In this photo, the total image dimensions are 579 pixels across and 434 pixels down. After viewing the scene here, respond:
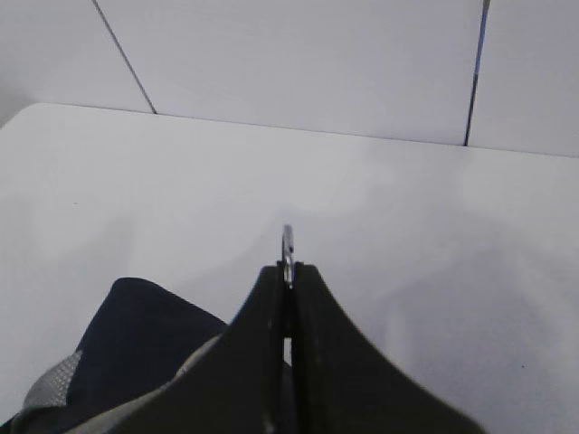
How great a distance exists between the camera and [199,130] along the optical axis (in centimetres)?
58.5

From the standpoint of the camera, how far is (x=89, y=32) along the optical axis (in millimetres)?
531

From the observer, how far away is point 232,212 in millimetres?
476

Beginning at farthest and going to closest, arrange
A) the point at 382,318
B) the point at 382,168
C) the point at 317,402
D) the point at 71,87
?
the point at 71,87 → the point at 382,168 → the point at 382,318 → the point at 317,402

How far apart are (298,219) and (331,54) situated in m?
0.17

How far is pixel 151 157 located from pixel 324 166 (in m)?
0.23

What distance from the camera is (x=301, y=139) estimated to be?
1.741ft

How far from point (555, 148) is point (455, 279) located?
0.588 ft

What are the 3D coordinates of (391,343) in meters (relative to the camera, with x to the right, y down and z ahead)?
(0.077, 0.110, 0.344)

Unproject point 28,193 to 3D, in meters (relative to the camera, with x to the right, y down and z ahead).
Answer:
(-0.338, -0.009, 0.576)

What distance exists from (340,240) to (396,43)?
0.19 m

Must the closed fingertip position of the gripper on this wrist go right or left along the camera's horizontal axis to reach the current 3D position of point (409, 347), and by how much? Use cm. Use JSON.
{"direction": "right", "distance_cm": 9.0}

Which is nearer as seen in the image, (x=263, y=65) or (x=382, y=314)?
(x=382, y=314)

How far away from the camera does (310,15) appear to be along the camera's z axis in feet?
1.34

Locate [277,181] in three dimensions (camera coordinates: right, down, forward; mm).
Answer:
(-16, -21, 493)

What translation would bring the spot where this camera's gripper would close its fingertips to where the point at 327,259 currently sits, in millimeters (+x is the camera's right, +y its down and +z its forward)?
(34, 29, 288)

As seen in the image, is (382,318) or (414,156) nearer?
(382,318)

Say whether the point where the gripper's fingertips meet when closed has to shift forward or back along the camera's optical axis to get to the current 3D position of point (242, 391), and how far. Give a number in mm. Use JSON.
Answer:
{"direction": "back", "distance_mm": 56}

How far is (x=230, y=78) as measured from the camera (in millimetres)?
509

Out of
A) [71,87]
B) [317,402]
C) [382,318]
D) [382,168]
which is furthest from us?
[71,87]

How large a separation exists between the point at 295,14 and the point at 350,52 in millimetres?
62

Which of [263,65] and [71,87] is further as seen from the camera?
[71,87]

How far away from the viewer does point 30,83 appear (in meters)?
0.66

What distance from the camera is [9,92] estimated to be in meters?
0.70

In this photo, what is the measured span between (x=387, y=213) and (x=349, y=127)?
125 mm

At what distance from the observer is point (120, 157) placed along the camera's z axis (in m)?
0.58

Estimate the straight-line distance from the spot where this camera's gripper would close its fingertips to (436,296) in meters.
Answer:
0.27
